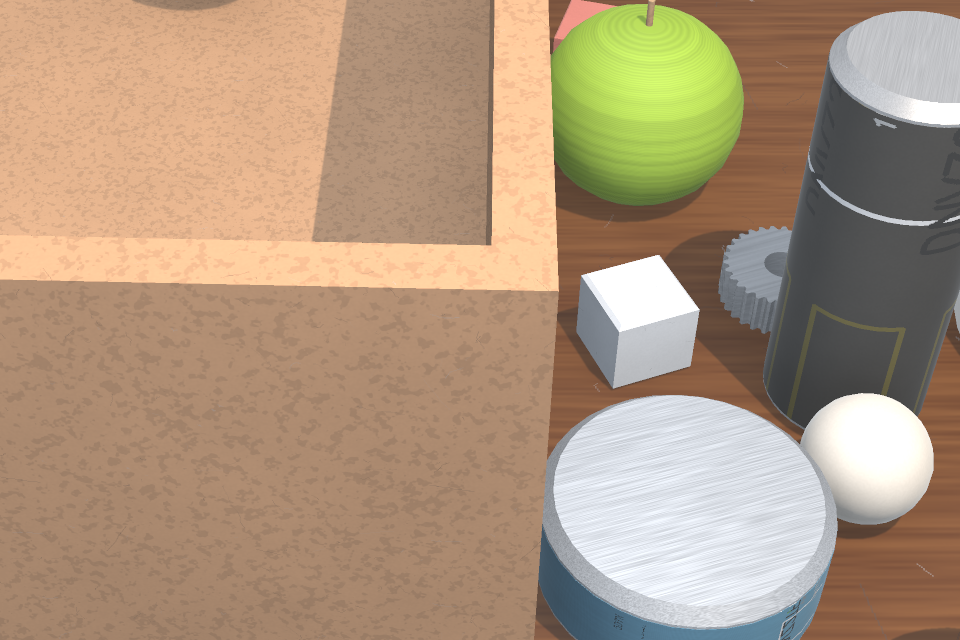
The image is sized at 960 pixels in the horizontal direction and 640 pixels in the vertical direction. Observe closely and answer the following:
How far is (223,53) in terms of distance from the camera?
639mm

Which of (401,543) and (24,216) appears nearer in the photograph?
(401,543)

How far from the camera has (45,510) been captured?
13.21 inches

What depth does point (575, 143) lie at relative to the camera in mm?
540

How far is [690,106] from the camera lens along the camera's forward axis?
1.729ft

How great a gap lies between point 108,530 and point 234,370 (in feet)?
0.20

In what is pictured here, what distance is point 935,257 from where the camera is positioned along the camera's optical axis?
0.43 meters

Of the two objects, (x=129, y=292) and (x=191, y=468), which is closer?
(x=129, y=292)

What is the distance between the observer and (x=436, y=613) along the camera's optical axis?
1.183 feet

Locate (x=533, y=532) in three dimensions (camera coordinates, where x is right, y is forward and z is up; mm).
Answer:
(12, 339, -48)

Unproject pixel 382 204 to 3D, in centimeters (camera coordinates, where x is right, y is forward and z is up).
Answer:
(-3.7, 56.8, 4.4)

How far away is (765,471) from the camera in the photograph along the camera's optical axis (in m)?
0.43

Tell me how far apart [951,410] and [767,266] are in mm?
82

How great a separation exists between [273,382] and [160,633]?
96 millimetres

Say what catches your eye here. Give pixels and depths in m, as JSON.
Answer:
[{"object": "ball", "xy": [870, 456], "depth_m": 0.438}, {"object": "block", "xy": [636, 321], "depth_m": 0.486}]

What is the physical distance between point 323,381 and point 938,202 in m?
0.20

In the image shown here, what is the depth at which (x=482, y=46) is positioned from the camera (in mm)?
646

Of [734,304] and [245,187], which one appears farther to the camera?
[245,187]
